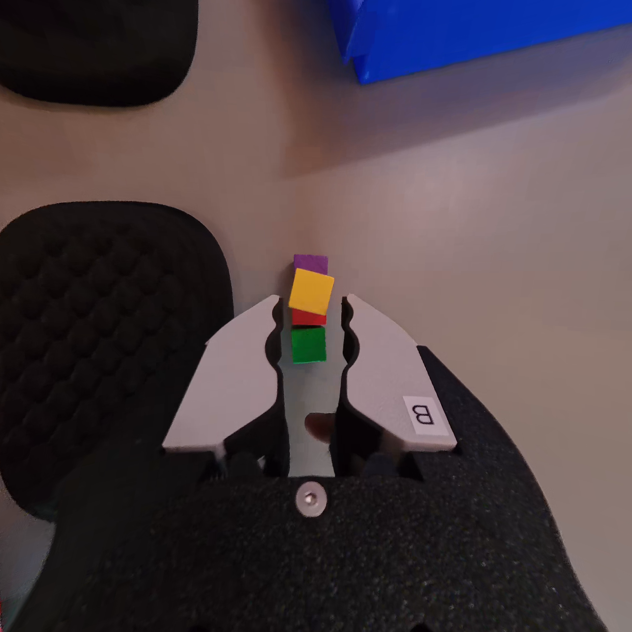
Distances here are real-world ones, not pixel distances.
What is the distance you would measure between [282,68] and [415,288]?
165 millimetres

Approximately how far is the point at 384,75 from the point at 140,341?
0.22m

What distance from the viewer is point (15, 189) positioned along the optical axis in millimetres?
154

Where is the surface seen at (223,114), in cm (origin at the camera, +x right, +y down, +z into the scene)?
(-5.8, -12.6, 16.5)

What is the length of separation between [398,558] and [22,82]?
261mm

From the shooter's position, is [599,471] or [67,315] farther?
[599,471]

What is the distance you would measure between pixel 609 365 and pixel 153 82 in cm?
36.0

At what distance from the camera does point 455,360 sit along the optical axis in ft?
0.61

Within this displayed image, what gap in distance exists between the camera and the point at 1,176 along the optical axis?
0.15 meters

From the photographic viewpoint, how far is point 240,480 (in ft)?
0.17

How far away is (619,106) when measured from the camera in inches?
7.56

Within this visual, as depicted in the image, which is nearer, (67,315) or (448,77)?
(67,315)

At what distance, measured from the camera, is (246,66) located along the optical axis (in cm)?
16.6

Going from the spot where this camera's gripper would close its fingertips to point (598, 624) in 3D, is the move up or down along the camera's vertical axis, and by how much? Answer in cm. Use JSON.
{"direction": "down", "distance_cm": 5.6}

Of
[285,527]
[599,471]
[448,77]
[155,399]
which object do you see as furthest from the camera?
[599,471]

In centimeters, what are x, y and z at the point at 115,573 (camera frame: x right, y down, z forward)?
(-3.1, 4.0, 4.1)

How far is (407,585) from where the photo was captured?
0.04m

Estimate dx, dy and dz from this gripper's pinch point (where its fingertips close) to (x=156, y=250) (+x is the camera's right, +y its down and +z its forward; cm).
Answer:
(-8.7, -2.8, 0.2)

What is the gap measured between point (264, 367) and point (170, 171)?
0.15m

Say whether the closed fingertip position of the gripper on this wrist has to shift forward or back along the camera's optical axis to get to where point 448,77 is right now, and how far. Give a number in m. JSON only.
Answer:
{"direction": "forward", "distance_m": 0.034}

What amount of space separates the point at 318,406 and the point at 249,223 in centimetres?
12.8

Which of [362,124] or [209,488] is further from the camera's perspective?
[362,124]

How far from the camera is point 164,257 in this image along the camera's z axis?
0.483 feet

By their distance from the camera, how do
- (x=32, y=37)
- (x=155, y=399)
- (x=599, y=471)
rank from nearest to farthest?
(x=155, y=399) < (x=32, y=37) < (x=599, y=471)

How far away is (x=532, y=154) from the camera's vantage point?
187mm

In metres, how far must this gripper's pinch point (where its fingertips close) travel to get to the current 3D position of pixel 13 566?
0.24

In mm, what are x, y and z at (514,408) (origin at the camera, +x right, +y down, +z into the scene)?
(143, 67, 192)
